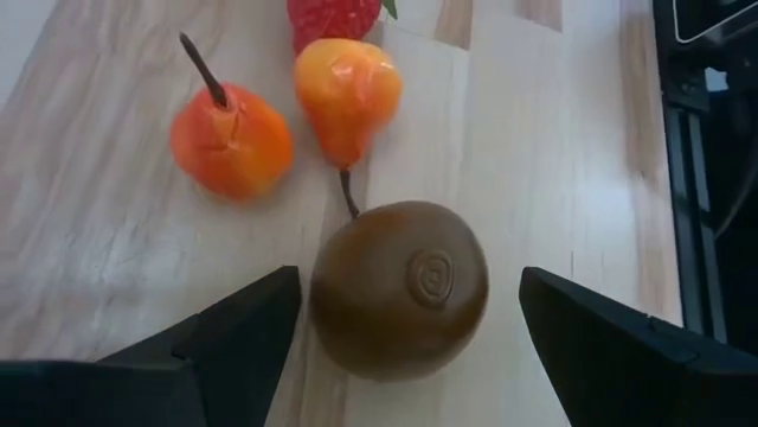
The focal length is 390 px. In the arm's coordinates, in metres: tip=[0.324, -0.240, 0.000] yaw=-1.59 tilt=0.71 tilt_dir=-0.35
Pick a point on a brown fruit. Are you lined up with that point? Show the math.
Brown fruit: pixel (398, 288)
Where the gripper would land if lowered vertically: (416, 284)
Gap right in the image ≈ -0.011 m
Gap up in the image ≈ -0.004 m
Image right, in the arm's axes = (cos(yaw), sin(yaw)) = (cos(-1.59), sin(-1.59)) = (-0.019, -1.000)
Image up, in the arm's axes = (-sin(yaw), cos(yaw)) = (1.000, -0.019)
Move = gap right * image right + gap up * image up = -0.011 * (-0.019, -1.000) + (-0.004) * (1.000, -0.019) = (-0.004, 0.011) m
Goal = tip + move = (0.324, -0.240) + (-0.004, 0.011) = (0.320, -0.229) m
Distance to move = sqrt((-0.004)^2 + 0.011^2) = 0.012 m
Lined up (within 0.02 m)? 0.012 < 0.02, so yes
